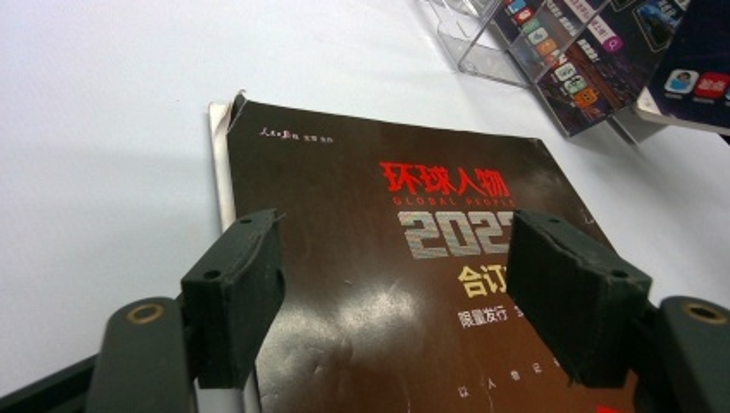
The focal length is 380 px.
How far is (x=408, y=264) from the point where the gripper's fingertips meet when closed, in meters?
0.04

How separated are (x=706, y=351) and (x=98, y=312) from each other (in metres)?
0.13

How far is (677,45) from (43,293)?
1.164ft

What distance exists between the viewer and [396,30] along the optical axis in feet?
0.89

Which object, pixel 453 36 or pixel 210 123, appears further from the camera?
pixel 453 36

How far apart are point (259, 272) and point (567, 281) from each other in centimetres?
6.2

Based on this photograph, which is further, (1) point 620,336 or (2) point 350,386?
(2) point 350,386

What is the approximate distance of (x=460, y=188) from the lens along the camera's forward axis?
188 millimetres

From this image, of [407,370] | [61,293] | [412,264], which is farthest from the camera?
[412,264]

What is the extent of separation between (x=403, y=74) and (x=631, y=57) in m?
0.17

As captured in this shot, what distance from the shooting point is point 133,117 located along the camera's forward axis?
138 millimetres

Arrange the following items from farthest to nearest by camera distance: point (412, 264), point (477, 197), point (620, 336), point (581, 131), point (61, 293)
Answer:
point (581, 131) → point (477, 197) → point (412, 264) → point (61, 293) → point (620, 336)

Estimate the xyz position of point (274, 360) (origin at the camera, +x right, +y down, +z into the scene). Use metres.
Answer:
(-0.026, 0.043, 0.105)

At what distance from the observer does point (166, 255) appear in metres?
0.11

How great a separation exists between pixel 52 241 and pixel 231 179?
0.05 meters

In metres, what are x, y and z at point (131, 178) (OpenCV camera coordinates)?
(-0.078, -0.010, 0.124)

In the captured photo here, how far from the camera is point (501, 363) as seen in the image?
13.8 centimetres

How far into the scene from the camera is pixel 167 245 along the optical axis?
11.6cm

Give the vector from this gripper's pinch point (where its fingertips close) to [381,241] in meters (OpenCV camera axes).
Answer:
(-0.003, 0.006, 0.033)

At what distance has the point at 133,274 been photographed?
0.353ft

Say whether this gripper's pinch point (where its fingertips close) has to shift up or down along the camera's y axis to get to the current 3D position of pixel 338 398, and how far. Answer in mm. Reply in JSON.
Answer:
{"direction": "down", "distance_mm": 48}

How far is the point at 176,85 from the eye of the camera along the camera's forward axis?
15.5cm

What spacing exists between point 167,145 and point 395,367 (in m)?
0.11

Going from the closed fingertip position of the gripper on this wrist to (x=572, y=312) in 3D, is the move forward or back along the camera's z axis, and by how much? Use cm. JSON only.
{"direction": "back", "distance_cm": 4.1}

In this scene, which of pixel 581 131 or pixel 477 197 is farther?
pixel 581 131

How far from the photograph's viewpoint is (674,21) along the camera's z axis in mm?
251

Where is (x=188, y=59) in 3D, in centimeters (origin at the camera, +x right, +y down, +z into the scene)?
(-7.9, -6.6, 16.7)
